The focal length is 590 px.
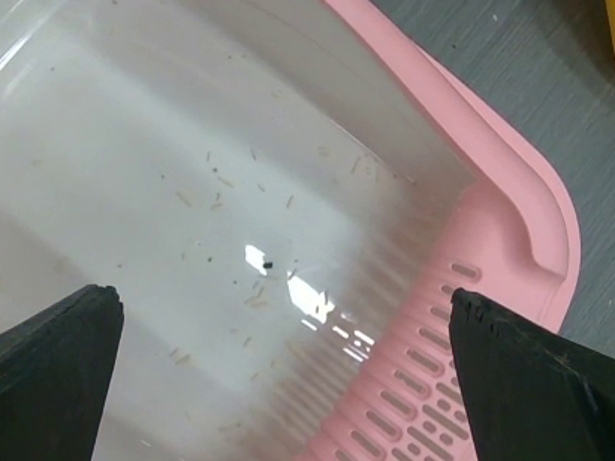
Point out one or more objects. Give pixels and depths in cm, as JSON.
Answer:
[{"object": "litter box", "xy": [519, 189], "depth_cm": 27.7}]

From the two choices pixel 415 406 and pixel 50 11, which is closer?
pixel 415 406

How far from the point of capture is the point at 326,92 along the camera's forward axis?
0.36 metres

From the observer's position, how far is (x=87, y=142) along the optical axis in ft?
1.14

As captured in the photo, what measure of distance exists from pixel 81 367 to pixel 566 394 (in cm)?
9.2

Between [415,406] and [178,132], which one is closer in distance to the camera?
[415,406]

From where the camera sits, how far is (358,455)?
11.05 inches

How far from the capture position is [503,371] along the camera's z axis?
112 millimetres

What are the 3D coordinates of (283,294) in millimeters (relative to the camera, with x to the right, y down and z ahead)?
(-15, 39, 361)

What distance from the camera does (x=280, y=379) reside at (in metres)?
0.36

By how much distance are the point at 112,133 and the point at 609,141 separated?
0.33 m

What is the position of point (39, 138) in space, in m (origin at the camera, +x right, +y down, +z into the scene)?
(-0.159, -0.055, 0.344)

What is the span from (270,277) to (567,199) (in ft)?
0.57

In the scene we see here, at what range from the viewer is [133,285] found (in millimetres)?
349

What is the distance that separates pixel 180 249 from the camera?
35.3cm

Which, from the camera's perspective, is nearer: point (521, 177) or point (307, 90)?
point (521, 177)

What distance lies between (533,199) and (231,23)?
0.20 metres

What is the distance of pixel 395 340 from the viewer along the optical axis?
293mm
